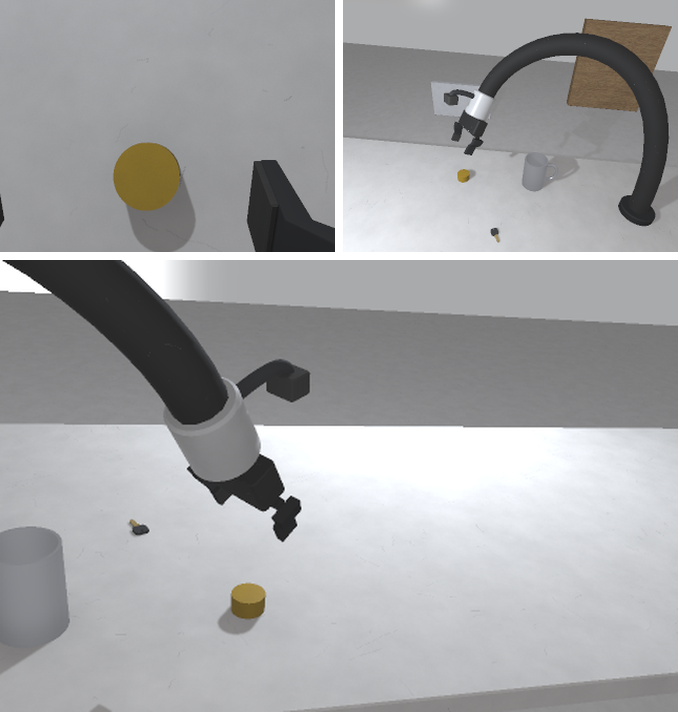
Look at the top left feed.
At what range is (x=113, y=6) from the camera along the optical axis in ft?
0.836

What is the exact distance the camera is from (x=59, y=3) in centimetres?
25.6

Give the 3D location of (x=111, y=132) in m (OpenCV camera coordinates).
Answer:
(-0.034, 0.004, 0.251)

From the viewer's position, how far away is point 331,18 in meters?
0.248

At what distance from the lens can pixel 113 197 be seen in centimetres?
24.9

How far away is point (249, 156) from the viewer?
246 millimetres

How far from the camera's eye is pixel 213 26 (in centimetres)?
25.1

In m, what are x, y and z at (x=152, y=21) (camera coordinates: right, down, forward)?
(-0.009, -0.066, 0.253)

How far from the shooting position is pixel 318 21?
0.248 m

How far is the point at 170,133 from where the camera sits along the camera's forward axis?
9.81 inches

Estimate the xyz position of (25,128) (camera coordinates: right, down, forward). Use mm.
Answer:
(-89, 1, 253)

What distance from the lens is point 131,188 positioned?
22.8 cm
